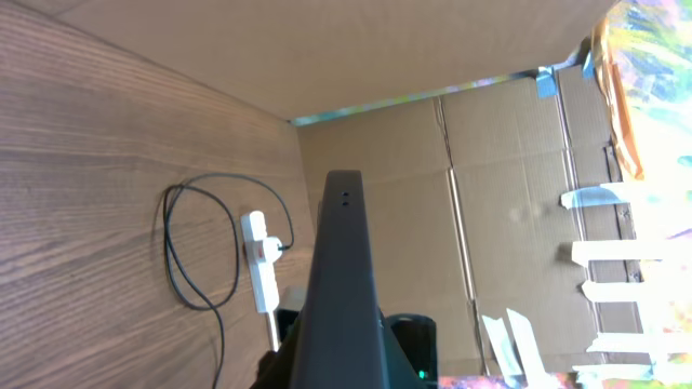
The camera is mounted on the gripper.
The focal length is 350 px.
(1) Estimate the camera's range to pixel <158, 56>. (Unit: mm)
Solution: Approx. 535 mm.
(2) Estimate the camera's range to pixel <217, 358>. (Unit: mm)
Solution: Approx. 577 mm.
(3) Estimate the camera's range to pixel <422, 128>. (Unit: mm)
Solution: Approx. 1017 mm.
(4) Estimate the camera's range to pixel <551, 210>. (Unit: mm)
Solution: Approx. 939 mm.
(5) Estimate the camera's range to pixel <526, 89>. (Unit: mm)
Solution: Approx. 954 mm.
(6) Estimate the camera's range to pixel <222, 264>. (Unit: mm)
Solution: Approx. 633 mm.
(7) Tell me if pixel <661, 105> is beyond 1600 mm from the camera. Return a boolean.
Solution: False
